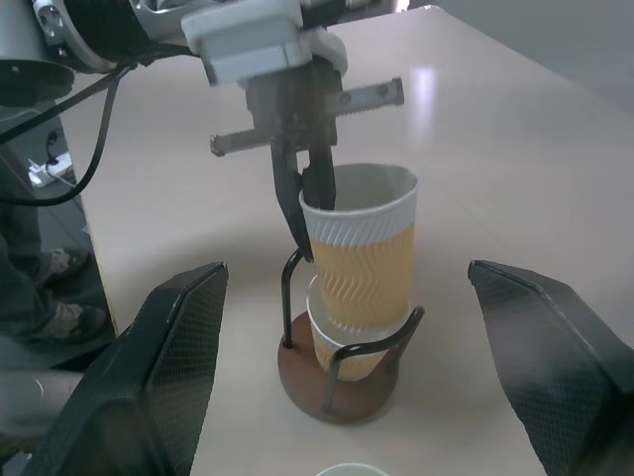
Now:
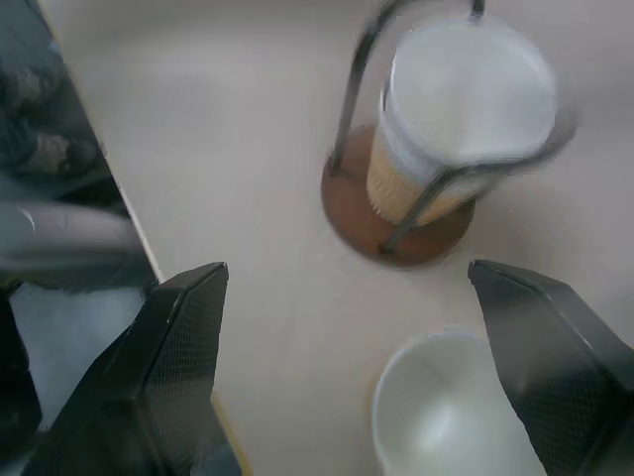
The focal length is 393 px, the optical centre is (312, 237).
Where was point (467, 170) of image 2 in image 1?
[351, 349]
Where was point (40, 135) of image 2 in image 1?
[59, 304]
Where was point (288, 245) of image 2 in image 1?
[250, 407]
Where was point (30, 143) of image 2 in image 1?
[49, 311]
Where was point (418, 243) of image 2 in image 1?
[355, 403]
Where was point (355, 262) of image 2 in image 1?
[303, 421]
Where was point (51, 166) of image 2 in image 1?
[63, 332]
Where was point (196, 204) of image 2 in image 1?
hidden
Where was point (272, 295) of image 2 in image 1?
[233, 452]
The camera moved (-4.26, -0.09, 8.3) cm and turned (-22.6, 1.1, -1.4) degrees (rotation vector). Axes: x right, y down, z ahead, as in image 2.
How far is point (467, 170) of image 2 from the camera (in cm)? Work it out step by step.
In image 1: (351, 349)
Lens distortion: small
Corrected for the turn = (351, 349) rotated by (22.6, -1.1, 1.4) degrees = (341, 192)
Shift in x = 341 − 467 = -126 px
Pixels from centre = 341 − 312 = 29 px
Depth = (focal length × move right − pixels from centre × move ahead) / shift = (393 × (-4.26) − 29 × 8.3) / (-126) = (-1674.18 − 240.7) / (-126) = -1914.88 / (-126) = 15.2 cm
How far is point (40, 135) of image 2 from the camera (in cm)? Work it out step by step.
In image 1: (59, 304)
Lens distortion: small
Corrected for the turn = (59, 304) rotated by (22.6, -1.1, 1.4) degrees = (45, 140)
Shift in x = 45 − 40 = 5 px, too small to triangulate
Estimated depth ≈ 98.2 cm
